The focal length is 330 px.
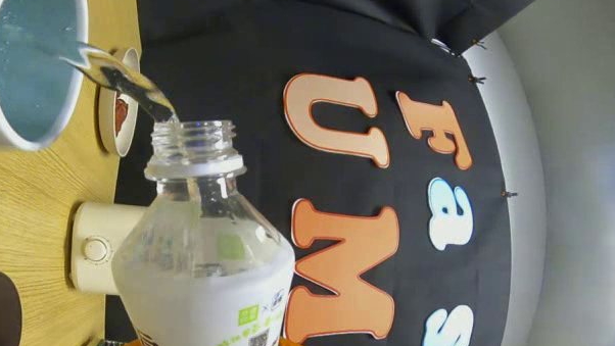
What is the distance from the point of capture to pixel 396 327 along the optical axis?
67.7 centimetres

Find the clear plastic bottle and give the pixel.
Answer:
(211, 300)

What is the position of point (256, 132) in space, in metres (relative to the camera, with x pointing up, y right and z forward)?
(0.098, -0.102, 0.688)

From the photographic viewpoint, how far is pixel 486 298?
883 mm

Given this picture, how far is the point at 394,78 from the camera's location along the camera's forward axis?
3.183 feet

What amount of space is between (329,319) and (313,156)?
1.272ft

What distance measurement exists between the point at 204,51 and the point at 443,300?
3.016 feet

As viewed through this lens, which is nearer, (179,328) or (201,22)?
(179,328)

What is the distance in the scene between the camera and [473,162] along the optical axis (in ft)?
3.397

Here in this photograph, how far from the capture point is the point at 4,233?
165 millimetres

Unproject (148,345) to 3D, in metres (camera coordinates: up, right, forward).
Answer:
(-0.062, -0.046, 0.082)

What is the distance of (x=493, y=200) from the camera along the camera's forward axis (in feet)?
3.416

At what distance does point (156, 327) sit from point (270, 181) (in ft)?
1.914

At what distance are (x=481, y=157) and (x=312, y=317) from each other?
874 millimetres

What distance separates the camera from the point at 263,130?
696 mm

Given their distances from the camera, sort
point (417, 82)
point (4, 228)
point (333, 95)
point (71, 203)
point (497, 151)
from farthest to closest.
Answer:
point (497, 151)
point (417, 82)
point (333, 95)
point (71, 203)
point (4, 228)

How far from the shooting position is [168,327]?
76 millimetres

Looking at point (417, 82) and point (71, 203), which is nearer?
point (71, 203)
